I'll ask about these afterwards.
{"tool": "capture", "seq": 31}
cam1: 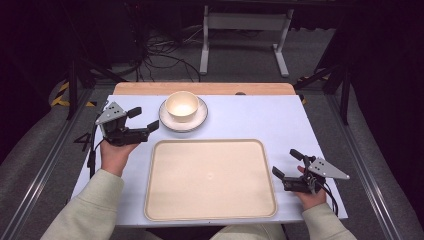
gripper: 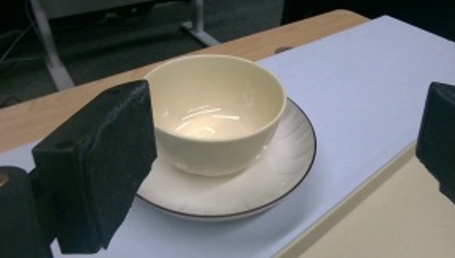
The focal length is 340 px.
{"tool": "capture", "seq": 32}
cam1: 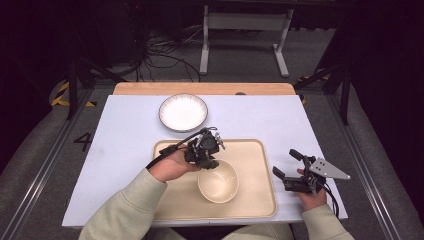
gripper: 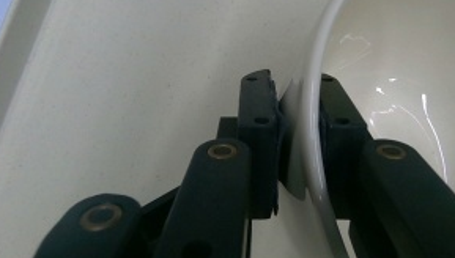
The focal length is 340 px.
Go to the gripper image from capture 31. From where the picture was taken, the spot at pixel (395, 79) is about 446 mm away.
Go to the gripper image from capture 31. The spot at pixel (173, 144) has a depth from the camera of 249 mm.
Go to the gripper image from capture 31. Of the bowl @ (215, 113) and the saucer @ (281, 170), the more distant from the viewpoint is the bowl.
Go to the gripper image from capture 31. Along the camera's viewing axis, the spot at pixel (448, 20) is 806 mm out.
